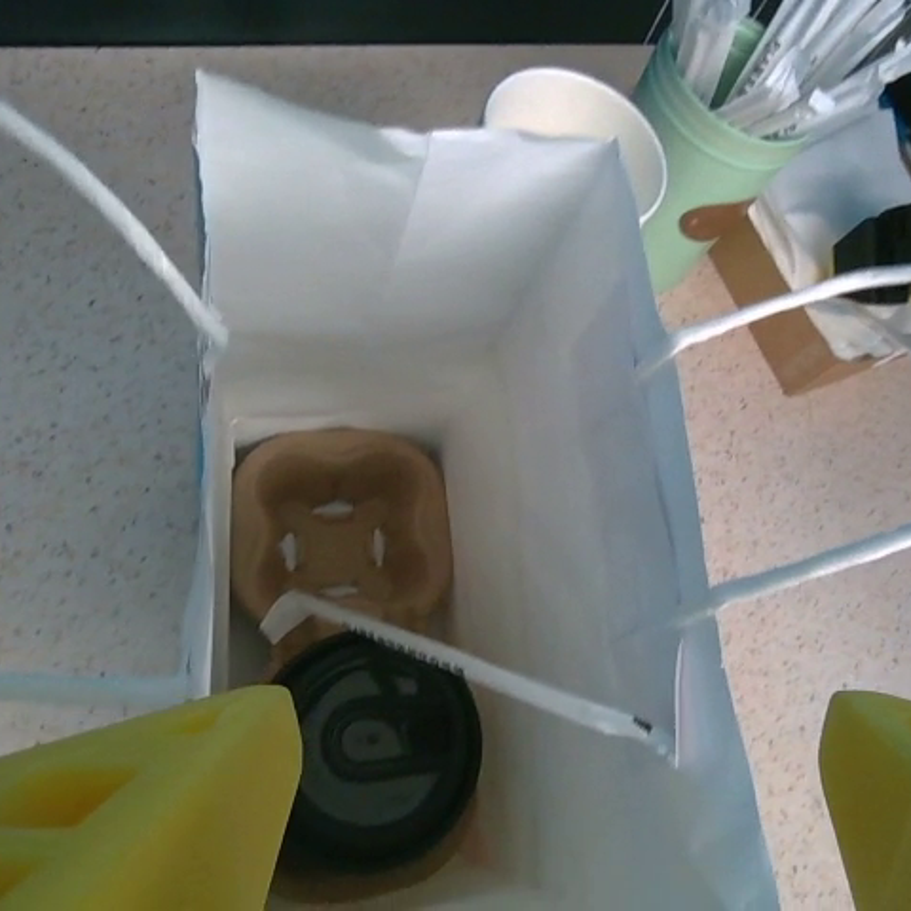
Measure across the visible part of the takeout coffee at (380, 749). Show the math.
True size ≈ 7.9 cm
Edges: (376, 642), (386, 868)
Apparent size = √((386 - 376)² + (868 - 642)²) = 226 px
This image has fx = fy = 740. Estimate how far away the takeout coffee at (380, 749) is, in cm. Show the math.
Distance from the camera = focal length · true size / apparent size = 740 · 7.9 / 226 = 25.9 cm
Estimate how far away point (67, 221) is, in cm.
41.6
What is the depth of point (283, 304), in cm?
25.1
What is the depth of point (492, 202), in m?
0.22
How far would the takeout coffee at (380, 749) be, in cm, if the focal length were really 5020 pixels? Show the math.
Distance from the camera = focal length · true size / apparent size = 5020 · 7.9 / 226 = 175.5 cm
